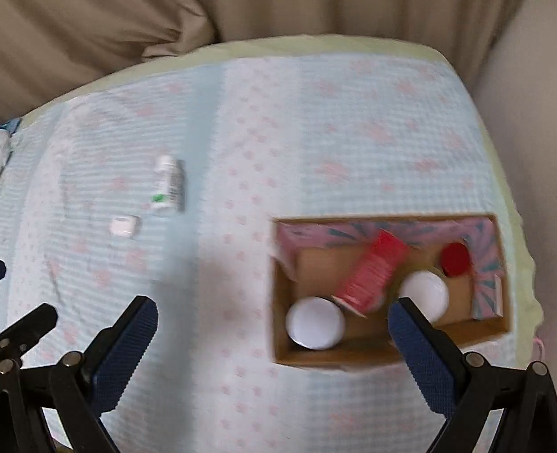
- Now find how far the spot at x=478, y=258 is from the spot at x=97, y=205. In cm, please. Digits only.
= 69.0
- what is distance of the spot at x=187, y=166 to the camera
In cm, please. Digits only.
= 47.7
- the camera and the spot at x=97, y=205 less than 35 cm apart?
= No.
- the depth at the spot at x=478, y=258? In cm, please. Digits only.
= 32.4
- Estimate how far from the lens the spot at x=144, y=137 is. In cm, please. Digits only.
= 51.7
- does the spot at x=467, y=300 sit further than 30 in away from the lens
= No.
